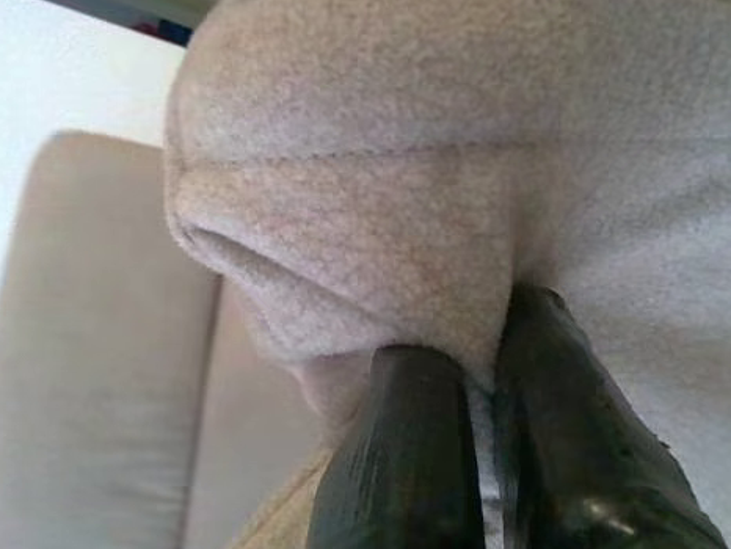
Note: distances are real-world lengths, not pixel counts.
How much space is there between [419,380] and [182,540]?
0.65 metres

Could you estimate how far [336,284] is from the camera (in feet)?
0.24

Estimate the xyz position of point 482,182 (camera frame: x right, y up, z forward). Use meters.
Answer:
(0.014, 0.011, 0.075)

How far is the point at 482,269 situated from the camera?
0.251ft

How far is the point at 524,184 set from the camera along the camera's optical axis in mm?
78

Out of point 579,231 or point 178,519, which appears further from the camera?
point 178,519

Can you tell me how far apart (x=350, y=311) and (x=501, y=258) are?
0.02 m

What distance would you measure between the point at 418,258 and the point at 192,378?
2.054ft

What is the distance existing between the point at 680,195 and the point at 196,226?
68mm

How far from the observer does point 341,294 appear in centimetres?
7.5

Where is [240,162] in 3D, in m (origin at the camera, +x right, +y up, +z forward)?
(-0.015, 0.013, 0.076)

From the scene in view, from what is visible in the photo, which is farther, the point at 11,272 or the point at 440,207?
the point at 11,272

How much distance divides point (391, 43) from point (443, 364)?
3.8 cm

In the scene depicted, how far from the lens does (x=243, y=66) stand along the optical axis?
2.76 inches

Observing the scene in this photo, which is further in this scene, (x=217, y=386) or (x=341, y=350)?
(x=217, y=386)

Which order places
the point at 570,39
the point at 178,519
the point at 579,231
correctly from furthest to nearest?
the point at 178,519 > the point at 579,231 > the point at 570,39

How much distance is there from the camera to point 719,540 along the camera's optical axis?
2.31 inches

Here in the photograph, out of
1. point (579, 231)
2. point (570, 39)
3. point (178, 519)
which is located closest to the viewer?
point (570, 39)

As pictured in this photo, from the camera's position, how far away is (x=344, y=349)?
0.270ft

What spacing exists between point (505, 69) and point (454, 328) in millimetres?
31

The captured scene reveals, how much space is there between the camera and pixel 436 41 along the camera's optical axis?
0.219 feet

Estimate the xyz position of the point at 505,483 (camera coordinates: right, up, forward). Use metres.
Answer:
(0.017, -0.025, 0.075)

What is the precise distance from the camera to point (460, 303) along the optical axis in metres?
0.08
